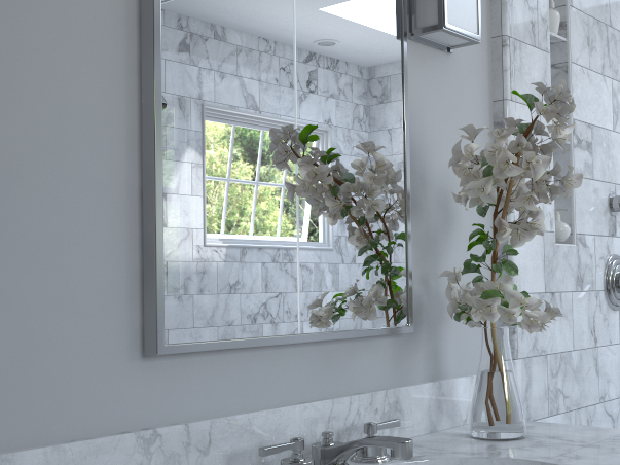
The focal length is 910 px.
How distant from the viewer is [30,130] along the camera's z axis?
1.30 metres

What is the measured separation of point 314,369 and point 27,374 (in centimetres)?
61

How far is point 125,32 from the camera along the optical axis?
1436mm

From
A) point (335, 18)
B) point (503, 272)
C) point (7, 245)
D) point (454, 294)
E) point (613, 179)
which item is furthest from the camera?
point (613, 179)

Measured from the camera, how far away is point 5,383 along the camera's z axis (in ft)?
4.10

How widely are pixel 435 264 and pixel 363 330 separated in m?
0.34

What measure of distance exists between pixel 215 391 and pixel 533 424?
2.86 feet

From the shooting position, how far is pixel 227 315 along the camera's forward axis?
1.53m

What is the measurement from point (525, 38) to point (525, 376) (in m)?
2.26

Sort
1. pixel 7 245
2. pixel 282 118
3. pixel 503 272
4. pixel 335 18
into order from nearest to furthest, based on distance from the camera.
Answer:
pixel 7 245
pixel 282 118
pixel 335 18
pixel 503 272

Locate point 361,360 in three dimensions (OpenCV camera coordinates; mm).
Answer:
(104, 259, 1838)

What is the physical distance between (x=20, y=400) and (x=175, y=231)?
0.35 m

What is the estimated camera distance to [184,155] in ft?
4.85

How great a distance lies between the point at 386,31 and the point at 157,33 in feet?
2.05

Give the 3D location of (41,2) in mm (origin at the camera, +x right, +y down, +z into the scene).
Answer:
(-384, -329, 1326)

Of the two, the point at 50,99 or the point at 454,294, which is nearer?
the point at 50,99

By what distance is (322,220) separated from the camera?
173 centimetres

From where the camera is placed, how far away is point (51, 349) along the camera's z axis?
1306 mm

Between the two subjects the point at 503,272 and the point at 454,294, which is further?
the point at 503,272

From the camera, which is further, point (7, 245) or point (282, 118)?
point (282, 118)

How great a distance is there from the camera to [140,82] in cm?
145

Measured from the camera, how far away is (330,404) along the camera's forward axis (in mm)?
1728

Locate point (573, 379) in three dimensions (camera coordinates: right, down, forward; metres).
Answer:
(1.40, 0.78, 4.80)
